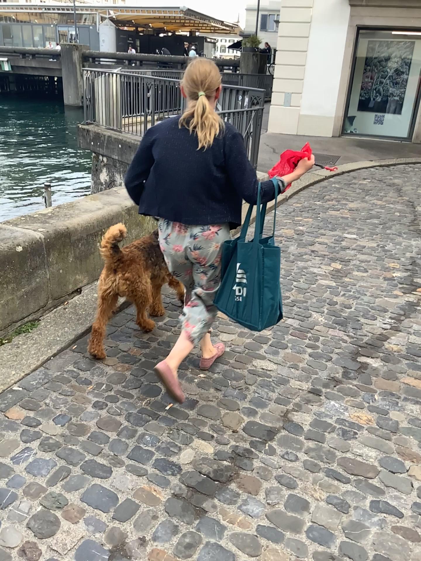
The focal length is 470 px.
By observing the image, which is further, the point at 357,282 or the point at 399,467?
the point at 357,282

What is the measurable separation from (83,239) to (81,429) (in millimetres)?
1503

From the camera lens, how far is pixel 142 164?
6.53 ft

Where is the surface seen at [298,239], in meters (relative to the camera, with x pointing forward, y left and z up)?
(4.54, -0.86, 0.35)

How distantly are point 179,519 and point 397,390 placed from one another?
1.30 meters

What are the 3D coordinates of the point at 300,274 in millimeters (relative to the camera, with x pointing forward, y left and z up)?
(3758, -731, 3)

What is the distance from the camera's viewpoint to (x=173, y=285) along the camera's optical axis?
2.34m

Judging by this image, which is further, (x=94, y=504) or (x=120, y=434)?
(x=120, y=434)

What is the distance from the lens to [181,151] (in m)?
1.92

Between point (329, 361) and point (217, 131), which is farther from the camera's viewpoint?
point (329, 361)

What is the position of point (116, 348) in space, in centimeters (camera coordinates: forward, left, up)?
(273, 55, -43)

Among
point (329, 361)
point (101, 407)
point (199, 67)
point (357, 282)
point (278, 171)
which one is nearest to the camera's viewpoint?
point (199, 67)

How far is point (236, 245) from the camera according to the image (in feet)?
6.60

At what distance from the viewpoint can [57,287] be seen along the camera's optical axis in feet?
10.1

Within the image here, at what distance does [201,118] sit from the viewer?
74.0 inches

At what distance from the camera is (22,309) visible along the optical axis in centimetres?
283

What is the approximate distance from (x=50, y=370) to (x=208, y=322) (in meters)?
0.91

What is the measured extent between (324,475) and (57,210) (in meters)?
2.31

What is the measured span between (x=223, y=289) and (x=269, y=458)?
0.75 metres

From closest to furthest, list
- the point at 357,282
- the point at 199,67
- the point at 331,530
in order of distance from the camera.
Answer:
the point at 331,530 < the point at 199,67 < the point at 357,282

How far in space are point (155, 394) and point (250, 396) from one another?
0.48 metres

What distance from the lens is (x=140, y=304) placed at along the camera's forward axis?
2752mm

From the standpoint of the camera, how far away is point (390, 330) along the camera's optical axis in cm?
292
